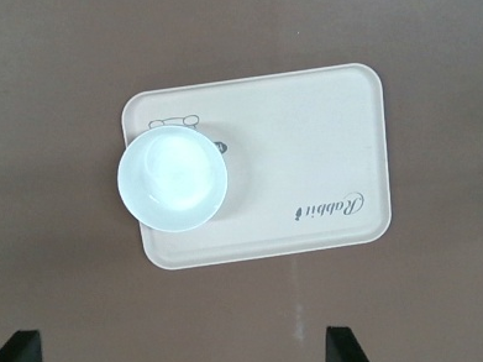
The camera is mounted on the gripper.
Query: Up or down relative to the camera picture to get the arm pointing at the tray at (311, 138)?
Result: up
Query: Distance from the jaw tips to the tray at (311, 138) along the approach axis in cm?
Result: 41.7
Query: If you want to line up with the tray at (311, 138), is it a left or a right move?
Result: right
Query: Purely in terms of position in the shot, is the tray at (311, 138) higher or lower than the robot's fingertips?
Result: Higher
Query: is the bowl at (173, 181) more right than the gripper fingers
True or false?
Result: False
